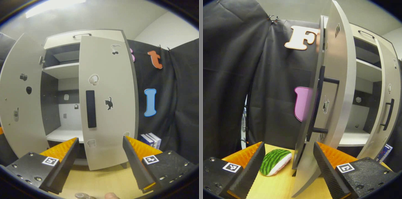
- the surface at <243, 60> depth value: 504 millimeters.
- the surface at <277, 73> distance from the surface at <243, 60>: 282 millimeters.
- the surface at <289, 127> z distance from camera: 733 millimeters.
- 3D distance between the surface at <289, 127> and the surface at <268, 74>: 486 millimeters.
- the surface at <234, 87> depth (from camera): 491 millimeters.
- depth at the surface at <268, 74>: 697 millimeters.
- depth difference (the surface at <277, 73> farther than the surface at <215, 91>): 363 millimeters.
